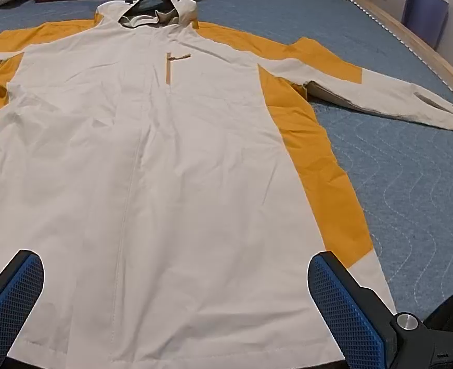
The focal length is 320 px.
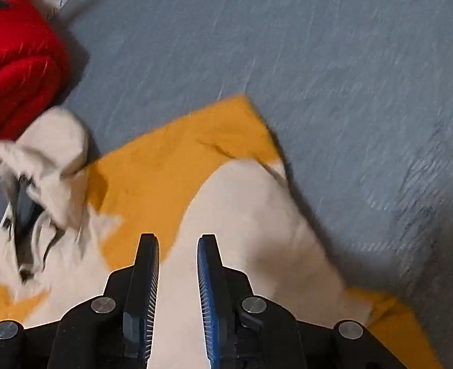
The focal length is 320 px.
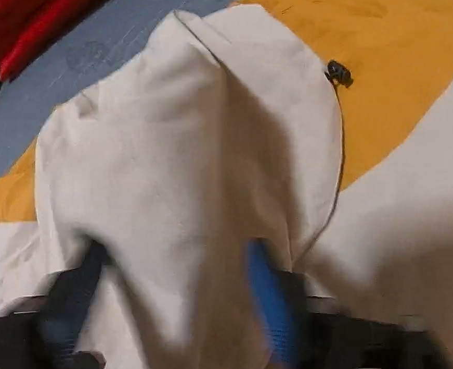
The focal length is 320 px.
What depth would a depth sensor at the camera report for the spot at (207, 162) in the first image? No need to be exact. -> 386 mm
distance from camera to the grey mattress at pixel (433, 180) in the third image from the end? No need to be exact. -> 492 mm
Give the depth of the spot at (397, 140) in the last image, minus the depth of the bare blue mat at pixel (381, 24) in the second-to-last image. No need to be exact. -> -97 mm
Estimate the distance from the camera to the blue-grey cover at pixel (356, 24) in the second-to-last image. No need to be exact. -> 320 mm
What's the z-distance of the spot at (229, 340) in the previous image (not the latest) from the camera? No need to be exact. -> 73 mm
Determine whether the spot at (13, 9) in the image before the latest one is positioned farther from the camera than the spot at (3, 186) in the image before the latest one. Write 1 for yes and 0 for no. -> 1
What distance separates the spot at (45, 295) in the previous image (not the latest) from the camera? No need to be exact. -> 360 mm
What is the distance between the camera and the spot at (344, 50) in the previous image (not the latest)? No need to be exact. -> 318 mm
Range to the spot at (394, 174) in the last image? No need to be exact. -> 201 mm
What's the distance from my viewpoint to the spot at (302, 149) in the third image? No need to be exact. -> 221 mm
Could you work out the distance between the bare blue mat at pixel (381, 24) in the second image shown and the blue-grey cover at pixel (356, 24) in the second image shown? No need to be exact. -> 33 mm
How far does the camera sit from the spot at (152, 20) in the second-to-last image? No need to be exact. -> 523 mm
